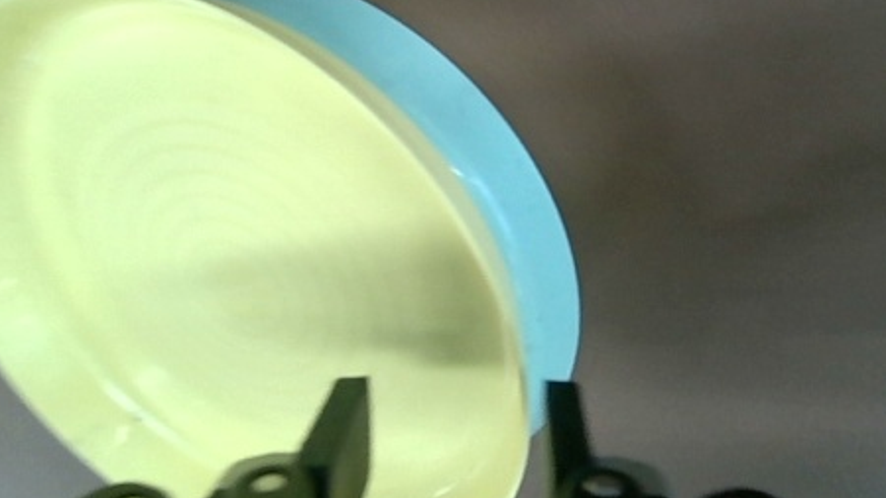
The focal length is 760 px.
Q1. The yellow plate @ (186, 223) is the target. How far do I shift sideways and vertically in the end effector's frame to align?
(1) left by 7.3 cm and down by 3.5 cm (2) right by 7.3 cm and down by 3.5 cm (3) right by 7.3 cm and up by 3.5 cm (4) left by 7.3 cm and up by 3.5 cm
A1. (4)

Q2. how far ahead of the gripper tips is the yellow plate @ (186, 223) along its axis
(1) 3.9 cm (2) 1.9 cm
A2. (1)

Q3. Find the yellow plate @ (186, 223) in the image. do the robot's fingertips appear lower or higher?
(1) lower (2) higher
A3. (1)

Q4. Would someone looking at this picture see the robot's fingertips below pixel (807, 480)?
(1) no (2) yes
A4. (1)

